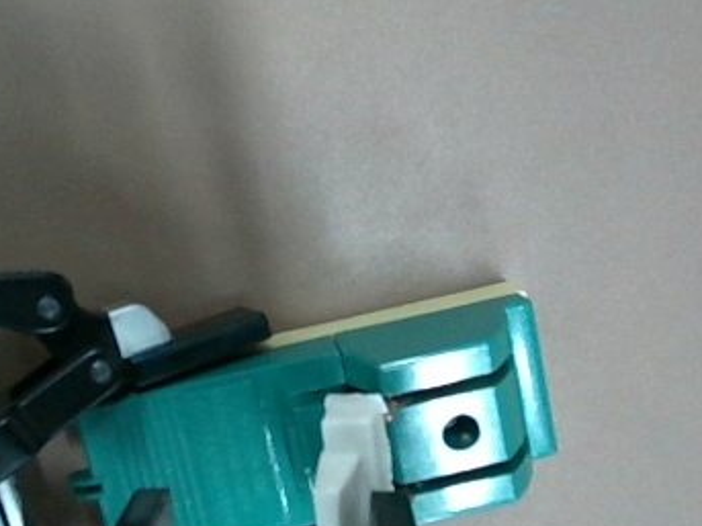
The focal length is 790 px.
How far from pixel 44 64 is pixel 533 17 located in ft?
0.438

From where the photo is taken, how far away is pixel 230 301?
0.221 metres

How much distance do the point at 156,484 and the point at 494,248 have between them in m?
0.112

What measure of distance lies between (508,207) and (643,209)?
0.131ft

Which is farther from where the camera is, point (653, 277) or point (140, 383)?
point (653, 277)

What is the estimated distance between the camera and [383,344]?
194mm

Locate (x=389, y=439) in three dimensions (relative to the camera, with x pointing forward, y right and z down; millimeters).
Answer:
(182, 9, 40)

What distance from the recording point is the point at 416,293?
227 millimetres

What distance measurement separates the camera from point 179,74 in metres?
0.211

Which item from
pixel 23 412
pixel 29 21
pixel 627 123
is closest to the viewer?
pixel 23 412

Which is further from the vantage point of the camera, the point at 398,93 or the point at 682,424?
the point at 682,424

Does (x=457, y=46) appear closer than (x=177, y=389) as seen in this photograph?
No

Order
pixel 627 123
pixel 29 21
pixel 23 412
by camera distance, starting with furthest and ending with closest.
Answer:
pixel 627 123
pixel 29 21
pixel 23 412

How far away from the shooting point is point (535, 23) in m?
0.221

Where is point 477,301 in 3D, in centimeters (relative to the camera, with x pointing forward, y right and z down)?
(21.4, 3.4, 1.0)

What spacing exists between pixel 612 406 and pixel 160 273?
0.138 meters

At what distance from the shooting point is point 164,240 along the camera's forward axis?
8.52 inches

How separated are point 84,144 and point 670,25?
0.166m

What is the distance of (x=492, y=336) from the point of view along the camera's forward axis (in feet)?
0.614

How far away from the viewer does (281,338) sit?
0.711ft

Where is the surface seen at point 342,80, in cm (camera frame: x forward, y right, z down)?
(21.7, -0.2, -5.0)

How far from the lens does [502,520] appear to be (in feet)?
0.787

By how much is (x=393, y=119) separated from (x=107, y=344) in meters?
0.097
